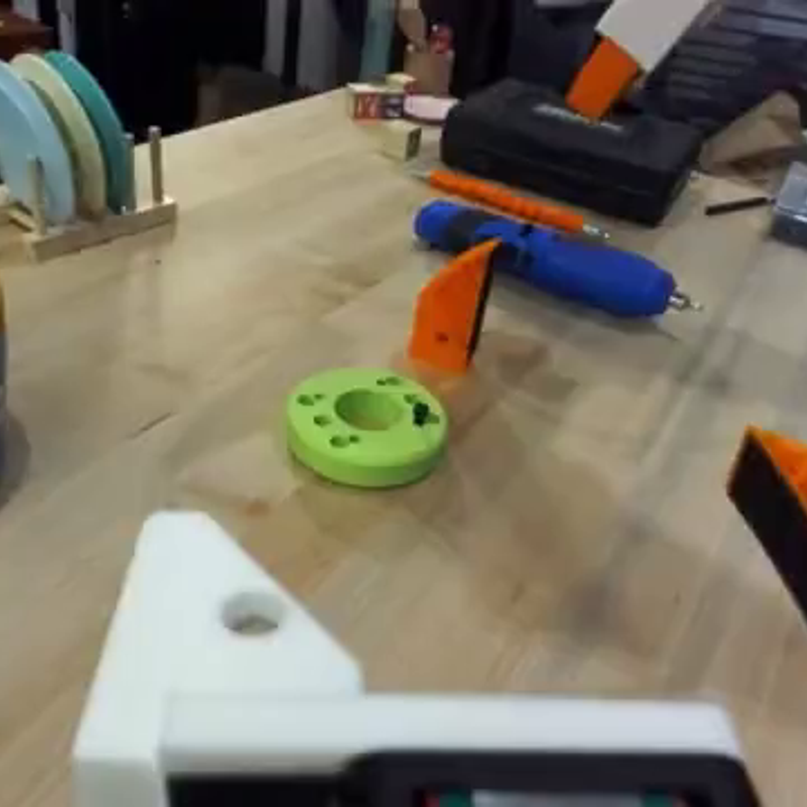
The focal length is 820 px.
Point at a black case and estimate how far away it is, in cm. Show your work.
Pixel: (608, 164)
Endpoints: (449, 119), (685, 179)
Apparent size = √((685 - 449)² + (179 - 119)²) = 244 px
Real size ≈ 23.1 cm
Depth = focal length × real size / apparent size = 820 × 23.1 / 244 = 77.6 cm
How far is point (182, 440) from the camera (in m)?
0.436
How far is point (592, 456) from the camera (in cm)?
47.0
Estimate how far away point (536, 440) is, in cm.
47.5
